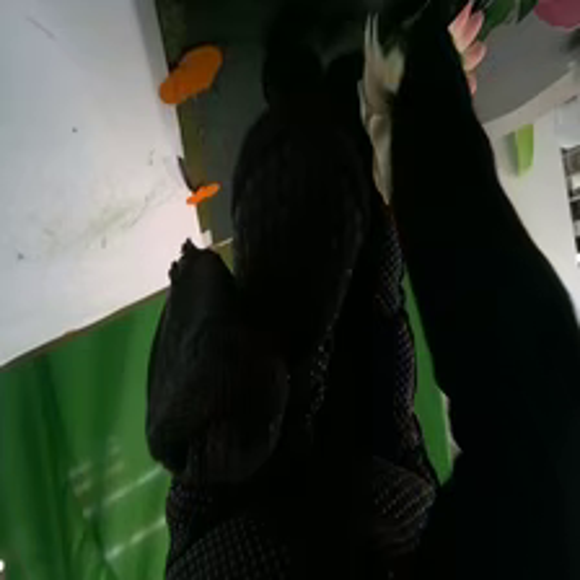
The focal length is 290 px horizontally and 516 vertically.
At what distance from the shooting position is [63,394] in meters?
1.015

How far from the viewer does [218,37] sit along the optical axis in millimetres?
89

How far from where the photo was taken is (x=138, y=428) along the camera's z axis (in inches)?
41.81

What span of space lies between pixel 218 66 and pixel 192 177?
0.064 metres

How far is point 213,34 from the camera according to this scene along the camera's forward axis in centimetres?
8.8

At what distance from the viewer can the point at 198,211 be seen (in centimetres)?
20.1

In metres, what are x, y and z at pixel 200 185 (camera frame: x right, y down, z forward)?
(-0.053, -0.033, 0.168)

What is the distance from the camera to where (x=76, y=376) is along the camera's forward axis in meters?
1.026

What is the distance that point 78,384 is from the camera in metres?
1.028

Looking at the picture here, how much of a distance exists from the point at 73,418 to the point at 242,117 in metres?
1.203

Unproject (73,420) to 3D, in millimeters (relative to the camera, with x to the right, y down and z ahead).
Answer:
(-772, 264, 1021)

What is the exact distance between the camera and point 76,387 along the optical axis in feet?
3.364
